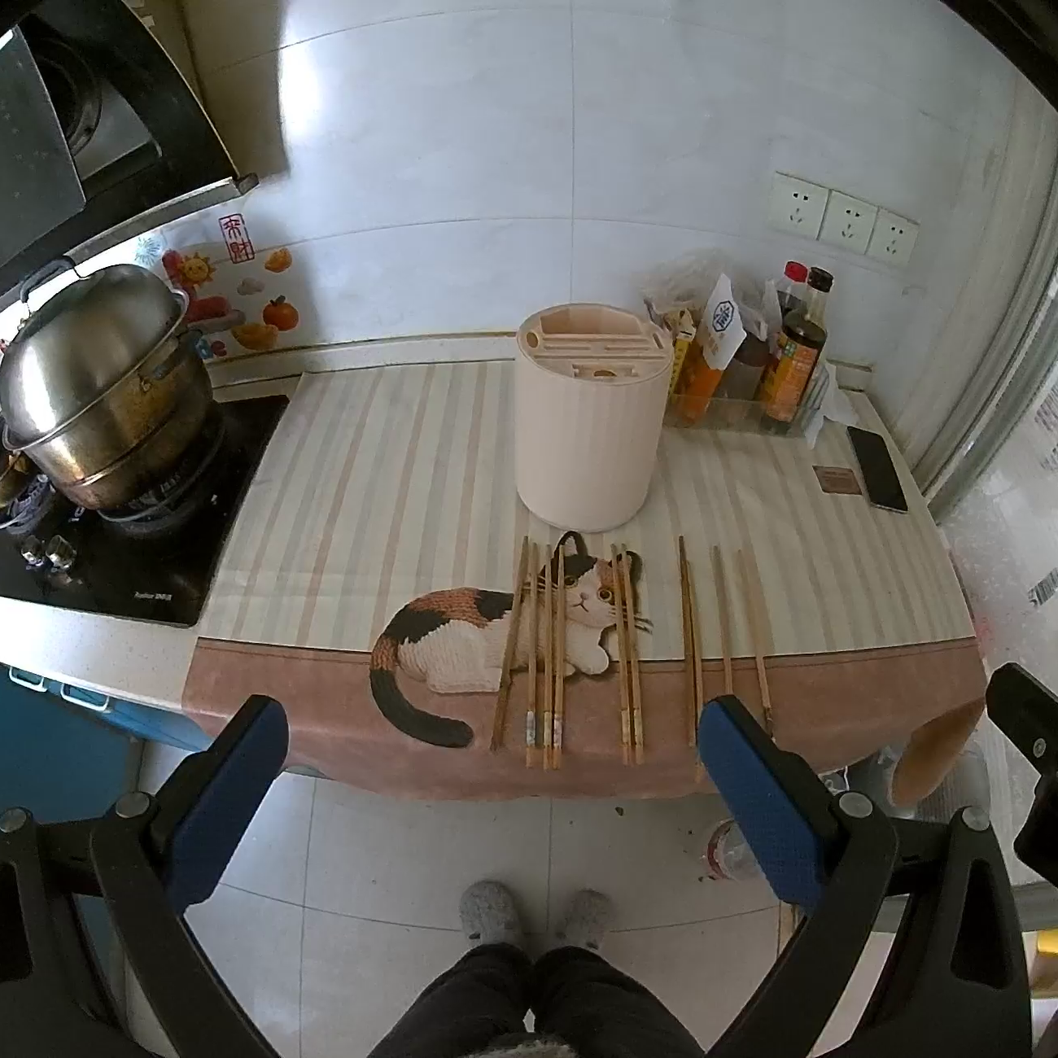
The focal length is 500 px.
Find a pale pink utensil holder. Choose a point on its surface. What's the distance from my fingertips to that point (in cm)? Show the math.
Where the fingertips would meet: at (488, 681), depth ≈ 13.1 cm
Pale pink utensil holder: at (592, 369), depth ≈ 38.8 cm
Ahead = object depth − fingertip depth = 38.8 − 13.1 = 25.7 cm
Right of the fingertips ≈ 8.6 cm
Down from the fingertips ≈ -18.6 cm
Total distance = √(ahead² + right² + down²) = √(25.7² + 8.6² + (-18.6)²) = 32.9 cm
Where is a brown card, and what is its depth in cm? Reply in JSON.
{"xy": [837, 479], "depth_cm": 55.0}
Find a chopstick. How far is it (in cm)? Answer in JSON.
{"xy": [511, 637], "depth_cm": 46.4}
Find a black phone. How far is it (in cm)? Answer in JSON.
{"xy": [882, 483], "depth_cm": 53.7}
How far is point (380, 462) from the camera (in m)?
0.605
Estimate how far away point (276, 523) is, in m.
0.563
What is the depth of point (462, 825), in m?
1.017
